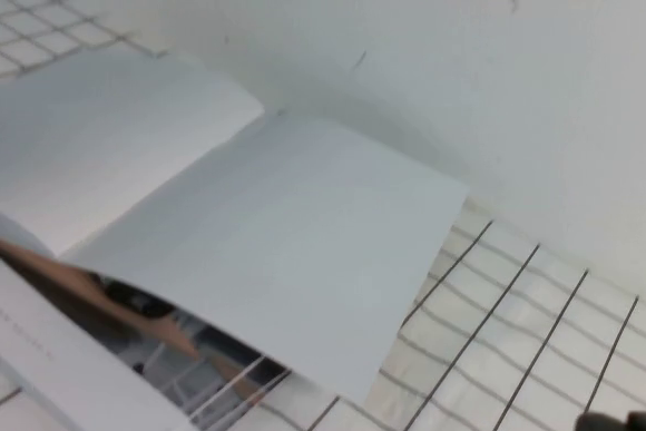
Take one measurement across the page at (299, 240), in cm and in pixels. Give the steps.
Physical size ~ 20.6 cm
Edge pixels: (173, 179), (414, 295)
Apparent size = sqrt((414 - 173)**2 + (295 - 179)**2) = 267 px
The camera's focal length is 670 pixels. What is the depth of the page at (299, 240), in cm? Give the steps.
Distance from the camera = focal length * physical size / apparent size = 670 * 20.6 / 267 = 51.7 cm
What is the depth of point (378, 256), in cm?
52.0
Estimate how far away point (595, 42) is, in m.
0.52
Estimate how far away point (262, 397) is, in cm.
43.3
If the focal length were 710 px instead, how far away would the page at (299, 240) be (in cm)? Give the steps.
Distance from the camera = focal length * physical size / apparent size = 710 * 20.6 / 267 = 54.8 cm
